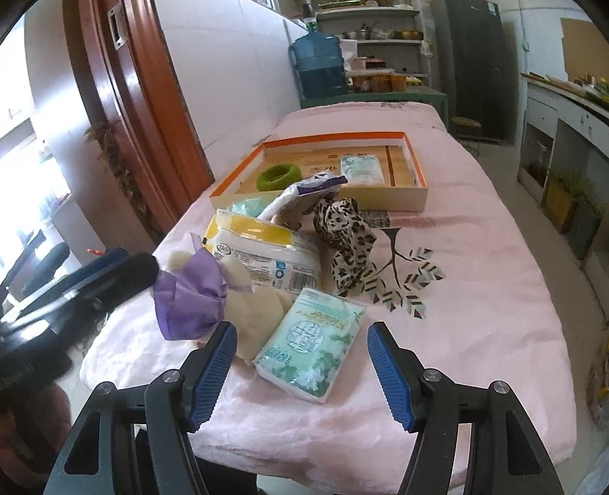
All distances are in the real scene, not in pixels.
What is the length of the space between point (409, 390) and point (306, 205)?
7.79 inches

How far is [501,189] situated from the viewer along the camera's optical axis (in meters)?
1.186

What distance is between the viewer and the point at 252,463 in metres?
0.109

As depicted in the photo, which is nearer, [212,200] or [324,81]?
[212,200]

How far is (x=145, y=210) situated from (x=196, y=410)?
0.575 metres

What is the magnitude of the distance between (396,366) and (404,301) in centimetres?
12.6

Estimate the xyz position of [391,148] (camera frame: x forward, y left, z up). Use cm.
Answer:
(43.0, -16.5, 19.0)

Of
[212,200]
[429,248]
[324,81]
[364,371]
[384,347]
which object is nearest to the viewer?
[384,347]

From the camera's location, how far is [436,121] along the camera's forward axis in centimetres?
59.0

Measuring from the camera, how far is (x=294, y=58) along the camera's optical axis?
110.8cm

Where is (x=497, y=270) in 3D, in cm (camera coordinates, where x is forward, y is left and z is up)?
(19.1, -18.9, -2.0)

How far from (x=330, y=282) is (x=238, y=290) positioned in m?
0.093

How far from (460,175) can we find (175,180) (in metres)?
0.507

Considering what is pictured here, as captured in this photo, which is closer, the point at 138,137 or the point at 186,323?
the point at 186,323

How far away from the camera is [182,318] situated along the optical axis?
132 millimetres

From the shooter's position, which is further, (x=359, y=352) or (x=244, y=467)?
(x=359, y=352)

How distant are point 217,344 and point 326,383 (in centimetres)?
8.0

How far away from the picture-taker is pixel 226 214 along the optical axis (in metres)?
0.211

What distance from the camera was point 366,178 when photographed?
30.5 centimetres

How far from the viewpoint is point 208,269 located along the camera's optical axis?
15.2 cm

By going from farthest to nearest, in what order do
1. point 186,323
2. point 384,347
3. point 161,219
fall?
1. point 161,219
2. point 186,323
3. point 384,347

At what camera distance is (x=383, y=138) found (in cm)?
43.4

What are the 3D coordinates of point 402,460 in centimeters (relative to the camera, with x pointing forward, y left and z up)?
(9.8, -5.9, -12.5)
